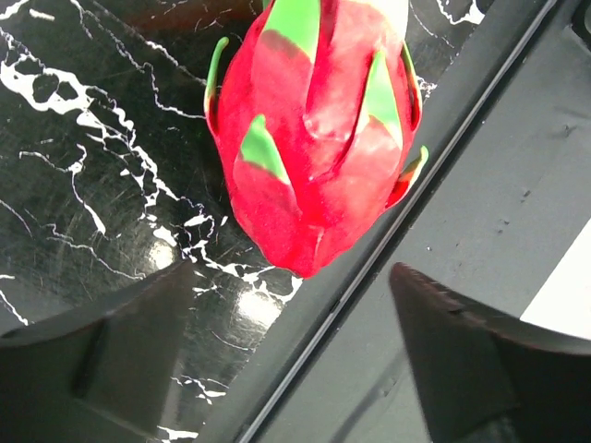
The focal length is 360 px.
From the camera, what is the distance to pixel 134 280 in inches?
8.45

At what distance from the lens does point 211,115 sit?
0.165 metres

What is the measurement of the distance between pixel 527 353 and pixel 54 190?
0.225m

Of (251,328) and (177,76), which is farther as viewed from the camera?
(251,328)

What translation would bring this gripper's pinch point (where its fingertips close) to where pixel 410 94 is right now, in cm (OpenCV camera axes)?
(5.1, -7.5, 0.5)

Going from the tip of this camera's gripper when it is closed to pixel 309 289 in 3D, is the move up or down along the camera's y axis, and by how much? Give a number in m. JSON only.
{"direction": "down", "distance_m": 0.023}

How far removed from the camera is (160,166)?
0.678 feet

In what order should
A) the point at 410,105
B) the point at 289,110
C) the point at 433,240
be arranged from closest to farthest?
1. the point at 289,110
2. the point at 410,105
3. the point at 433,240

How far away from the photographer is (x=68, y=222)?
20.2cm

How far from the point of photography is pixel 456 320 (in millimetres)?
91

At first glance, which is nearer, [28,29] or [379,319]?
[28,29]

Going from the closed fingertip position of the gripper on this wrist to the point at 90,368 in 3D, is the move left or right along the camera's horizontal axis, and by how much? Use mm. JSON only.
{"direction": "left", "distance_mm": 43}

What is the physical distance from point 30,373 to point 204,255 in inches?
6.32

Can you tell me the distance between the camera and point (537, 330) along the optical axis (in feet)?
0.268

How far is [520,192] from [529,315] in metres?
0.096

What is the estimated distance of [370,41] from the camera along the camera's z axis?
5.13 inches

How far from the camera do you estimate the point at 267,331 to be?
0.237 metres

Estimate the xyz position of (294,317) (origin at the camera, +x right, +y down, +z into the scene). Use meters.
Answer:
(-0.002, 0.062, 0.240)

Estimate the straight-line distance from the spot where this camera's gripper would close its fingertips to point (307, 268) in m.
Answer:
0.013

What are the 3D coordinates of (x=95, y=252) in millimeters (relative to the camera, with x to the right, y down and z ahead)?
(-117, 16, 208)

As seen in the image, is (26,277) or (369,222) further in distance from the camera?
(26,277)

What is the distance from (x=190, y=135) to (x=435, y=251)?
17.7 cm

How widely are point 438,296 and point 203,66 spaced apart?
0.174 meters

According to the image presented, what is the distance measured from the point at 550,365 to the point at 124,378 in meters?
0.095

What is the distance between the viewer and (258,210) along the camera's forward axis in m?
0.148

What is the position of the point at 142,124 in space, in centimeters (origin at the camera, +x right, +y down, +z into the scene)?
(-8.7, -5.7, 20.1)

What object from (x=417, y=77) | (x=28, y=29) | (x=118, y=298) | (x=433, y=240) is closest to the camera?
(x=118, y=298)
